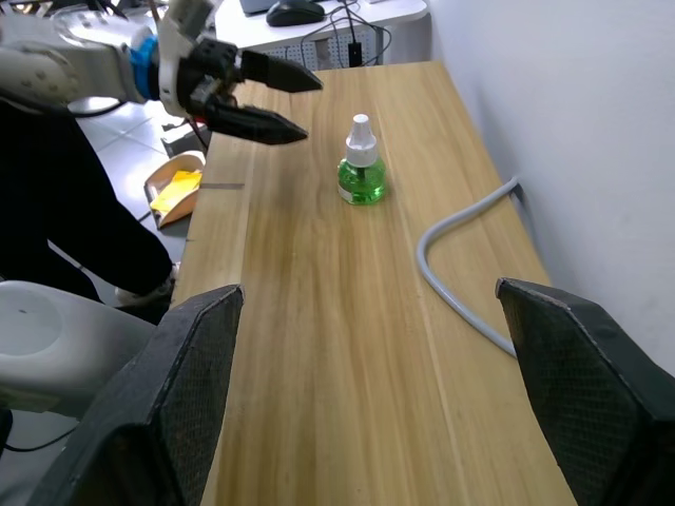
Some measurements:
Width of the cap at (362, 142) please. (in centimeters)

Maybe 2.5 centimeters.

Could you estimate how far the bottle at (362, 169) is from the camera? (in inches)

Its depth is about 14.4 inches.

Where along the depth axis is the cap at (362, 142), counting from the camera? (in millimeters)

Close to 351 millimeters.

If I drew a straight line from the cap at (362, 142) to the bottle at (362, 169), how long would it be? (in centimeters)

Approximately 2.4 centimeters.

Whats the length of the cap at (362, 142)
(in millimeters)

It measures roughly 44 millimeters.

